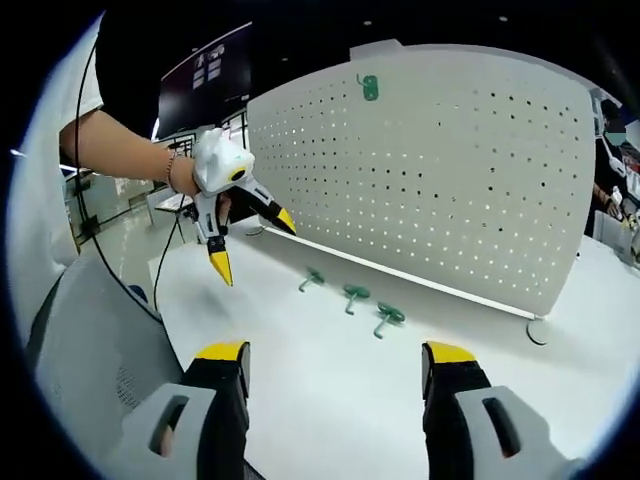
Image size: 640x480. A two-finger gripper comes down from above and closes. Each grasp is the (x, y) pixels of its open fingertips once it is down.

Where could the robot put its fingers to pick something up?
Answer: [[365, 319], [410, 309]]

